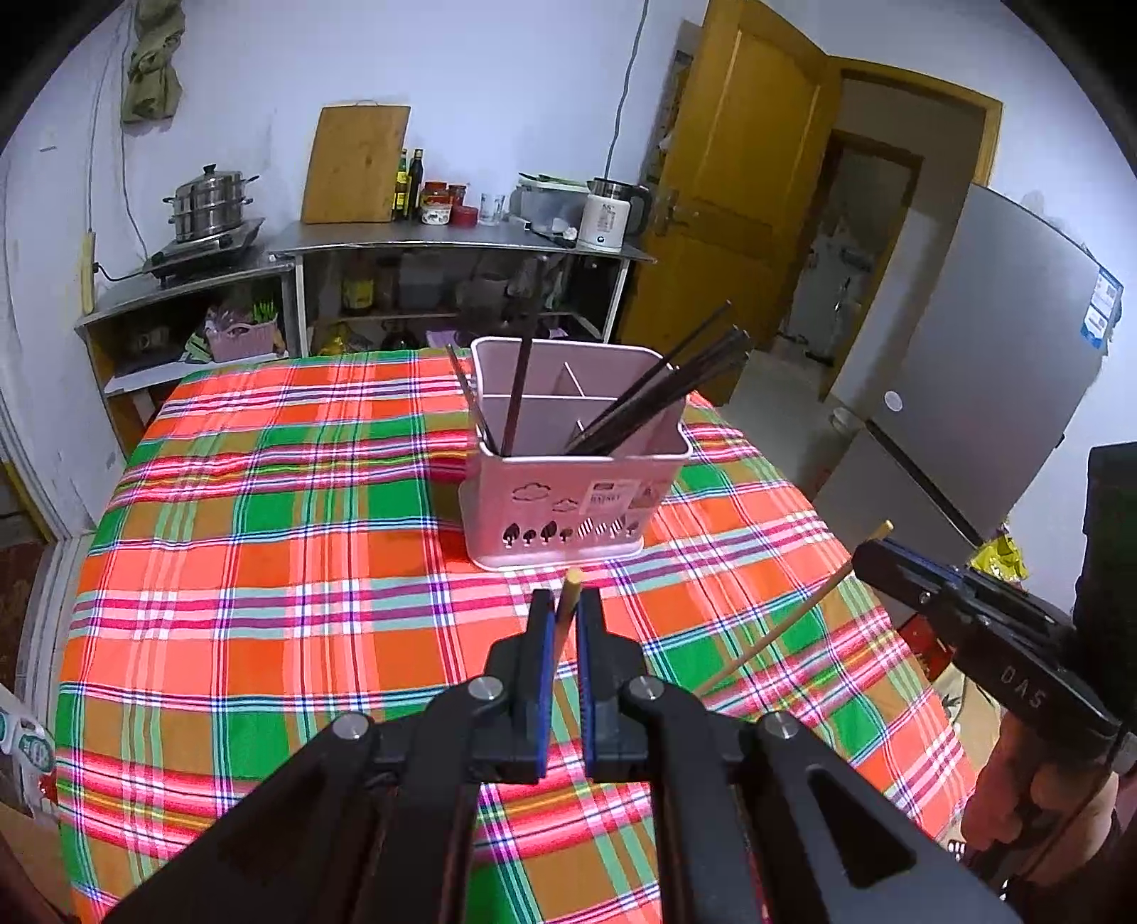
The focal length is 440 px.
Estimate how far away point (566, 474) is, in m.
0.271
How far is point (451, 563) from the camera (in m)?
0.315
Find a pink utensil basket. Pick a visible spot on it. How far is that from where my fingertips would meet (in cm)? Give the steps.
Where the fingertips would meet: pixel (560, 602), depth ≈ 13.1 cm
Pink utensil basket: pixel (534, 508), depth ≈ 29.0 cm
Forward = object depth − fingertip depth = 29.0 − 13.1 = 15.9 cm
Right of the fingertips ≈ -1.8 cm
Down from the fingertips ≈ -2.1 cm
Straight-line distance = √(forward² + right² + down²) = √(15.9² + (-1.8)² + (-2.1)²) = 16.1 cm
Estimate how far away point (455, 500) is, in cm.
36.1
